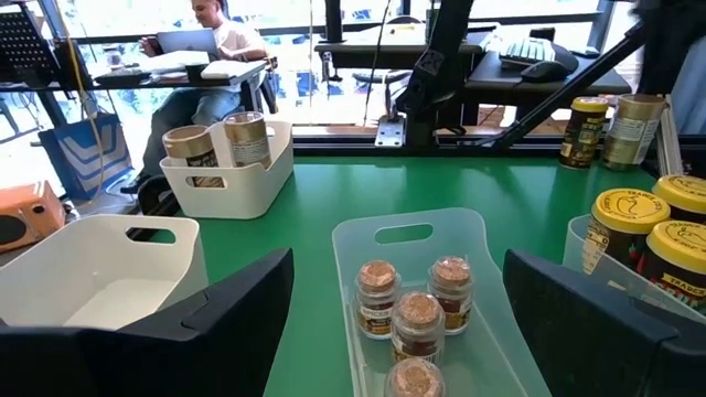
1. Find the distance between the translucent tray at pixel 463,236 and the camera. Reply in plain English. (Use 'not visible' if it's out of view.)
It's 33.1 cm away.
